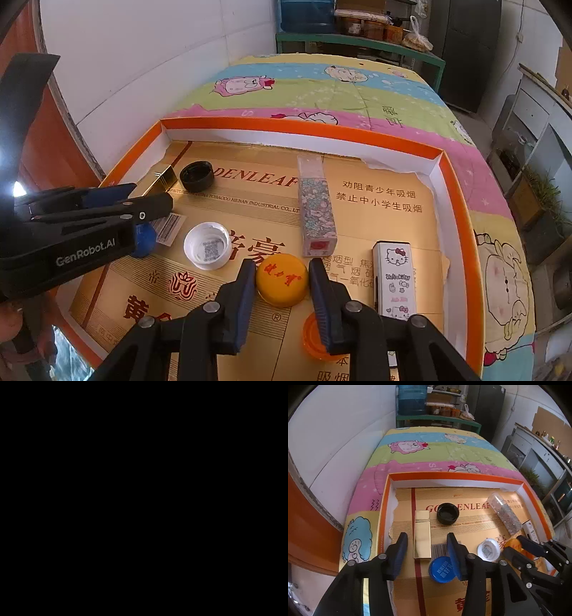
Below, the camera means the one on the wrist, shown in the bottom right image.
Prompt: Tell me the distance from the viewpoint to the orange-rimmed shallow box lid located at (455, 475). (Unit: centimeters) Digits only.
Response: 16.8

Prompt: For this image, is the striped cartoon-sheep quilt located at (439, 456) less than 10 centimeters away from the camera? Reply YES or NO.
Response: NO

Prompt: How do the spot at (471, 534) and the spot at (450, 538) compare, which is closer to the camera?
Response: spot at (450, 538)

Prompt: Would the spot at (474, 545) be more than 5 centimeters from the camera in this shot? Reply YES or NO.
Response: YES

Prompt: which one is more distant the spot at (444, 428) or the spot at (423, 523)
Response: spot at (444, 428)

